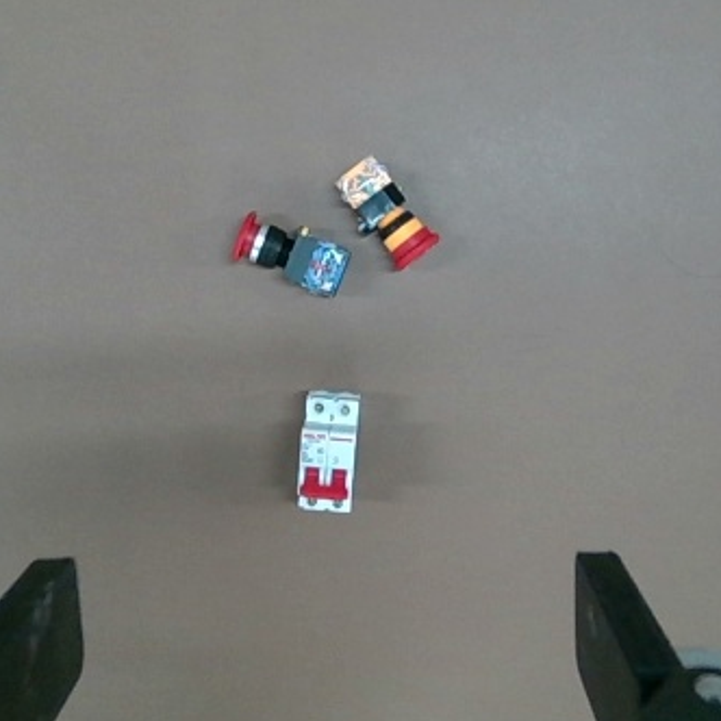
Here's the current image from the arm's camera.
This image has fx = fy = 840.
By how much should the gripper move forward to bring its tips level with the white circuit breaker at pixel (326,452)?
That'd be 37.0 centimeters.
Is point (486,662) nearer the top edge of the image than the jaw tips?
No.
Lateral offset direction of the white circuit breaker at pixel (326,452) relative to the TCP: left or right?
That's left.
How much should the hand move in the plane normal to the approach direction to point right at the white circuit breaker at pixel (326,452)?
Move 2.2 centimeters left and 10.6 centimeters down.
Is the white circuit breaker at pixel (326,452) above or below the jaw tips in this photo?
The white circuit breaker at pixel (326,452) appears above the jaw tips in the photo.
